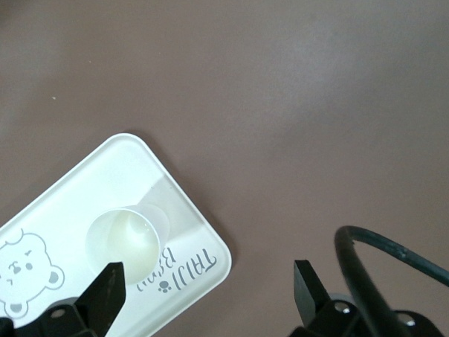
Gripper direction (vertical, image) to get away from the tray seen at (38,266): up.
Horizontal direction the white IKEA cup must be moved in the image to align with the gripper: right.
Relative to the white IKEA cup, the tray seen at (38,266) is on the left in the image.
